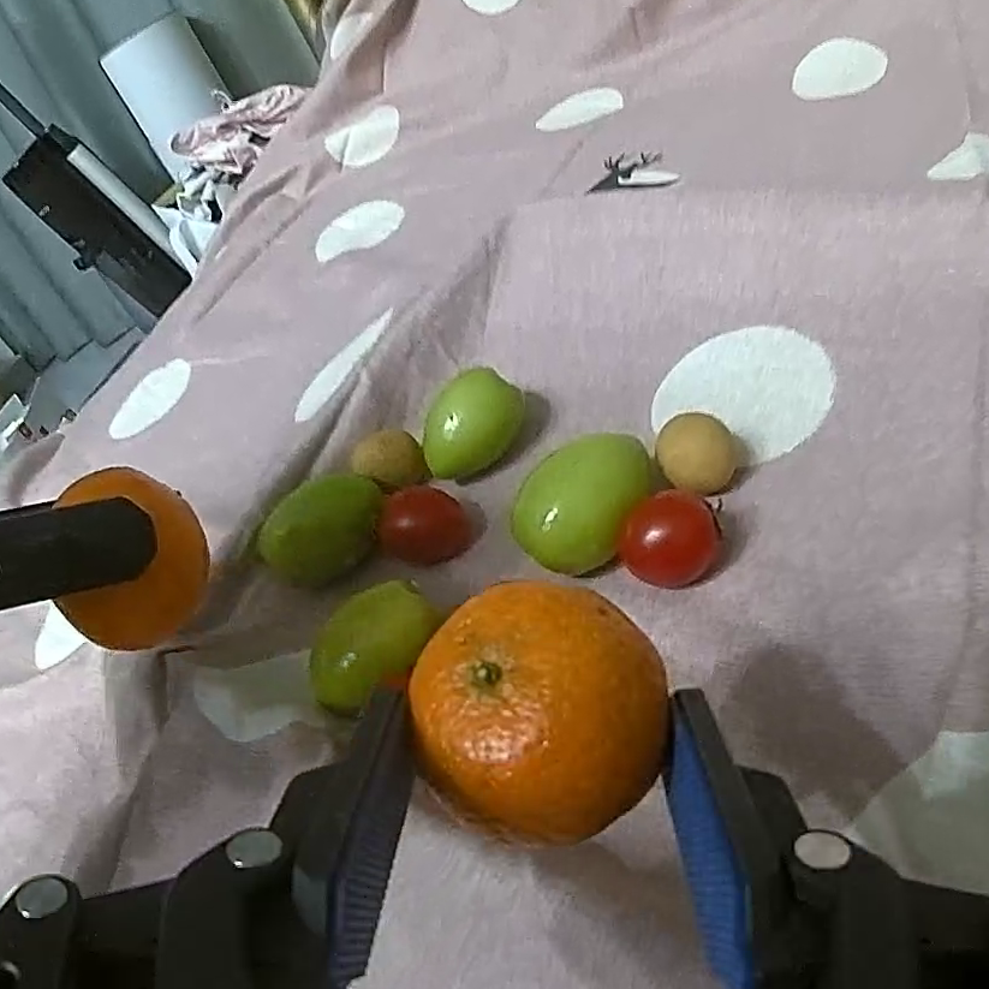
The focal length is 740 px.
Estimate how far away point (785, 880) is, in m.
0.073
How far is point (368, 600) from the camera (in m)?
0.217
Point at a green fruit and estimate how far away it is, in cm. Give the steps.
Pixel: (571, 506)
Opposite edges: (542, 564), (617, 434)
Apparent size = √((617 - 542)² + (564 - 434)²) = 150 px
Actual size ≈ 4.6 cm
Depth = focal length × actual size / apparent size = 740 × 4.6 / 150 = 22.7 cm
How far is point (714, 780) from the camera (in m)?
0.091
